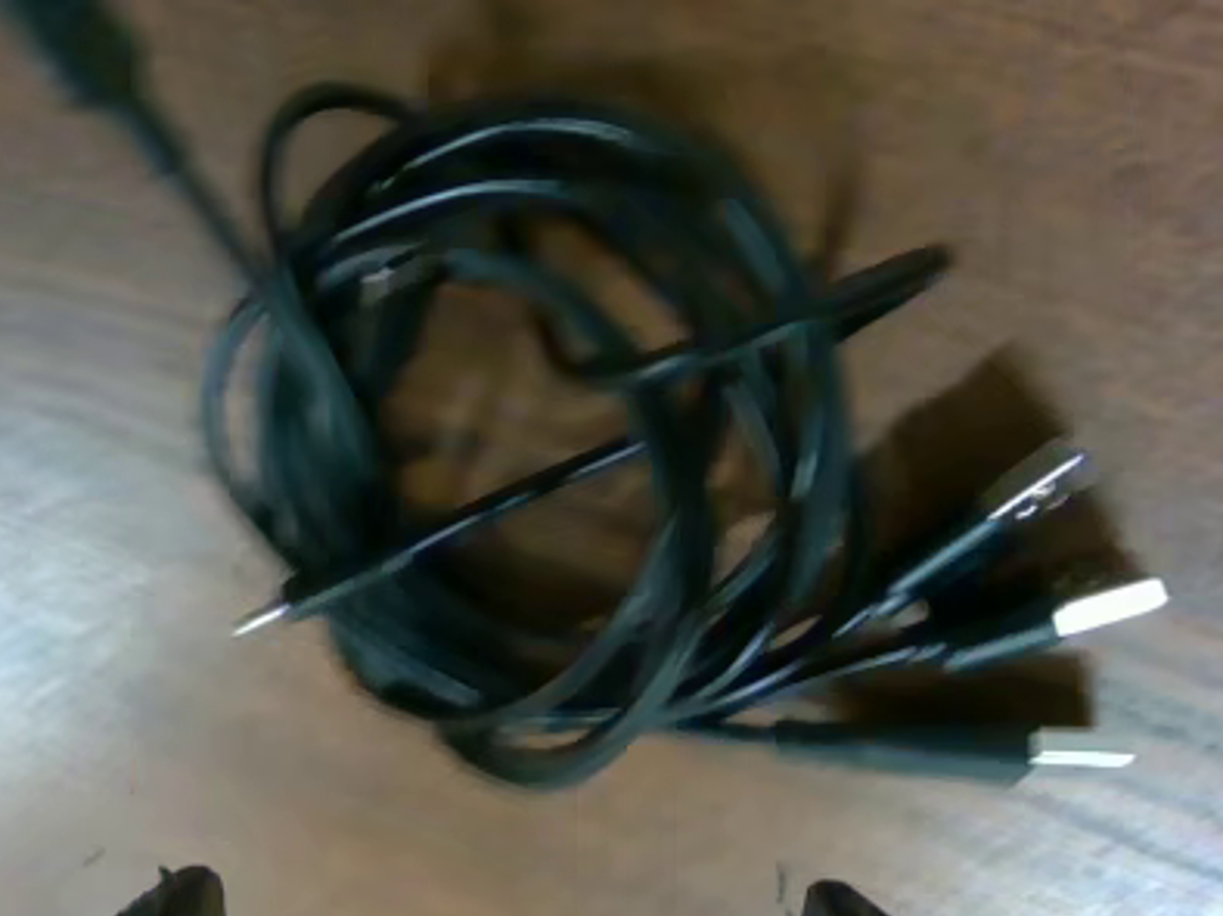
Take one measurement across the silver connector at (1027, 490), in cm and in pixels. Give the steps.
Physical span ≈ 1.6 cm
Opposite edges: (988, 517), (1086, 452)
Apparent span = √((1086 − 988)² + (517 − 452)²) = 118 px
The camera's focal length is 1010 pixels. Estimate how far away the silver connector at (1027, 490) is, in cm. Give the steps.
Distance from the camera = focal length × physical span / apparent span = 1010 × 1.6 / 118 = 13.7 cm
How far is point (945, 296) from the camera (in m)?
0.14
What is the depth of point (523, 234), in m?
0.15
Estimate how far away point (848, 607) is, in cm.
15.2
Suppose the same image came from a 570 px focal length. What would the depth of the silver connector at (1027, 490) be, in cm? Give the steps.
Distance from the camera = focal length × physical span / apparent span = 570 × 1.6 / 118 = 7.7 cm
